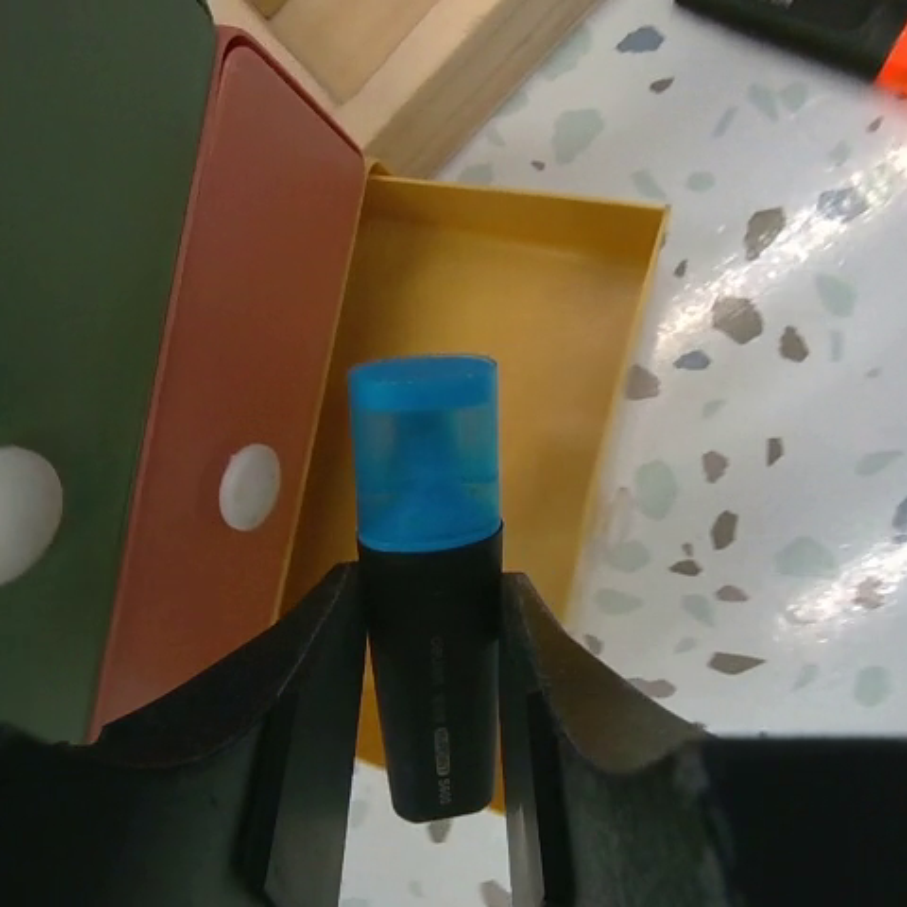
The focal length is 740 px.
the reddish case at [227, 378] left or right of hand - left
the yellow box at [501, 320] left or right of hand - right
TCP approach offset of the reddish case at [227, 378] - 4.4 centimeters
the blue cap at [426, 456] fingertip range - 3.6 centimeters
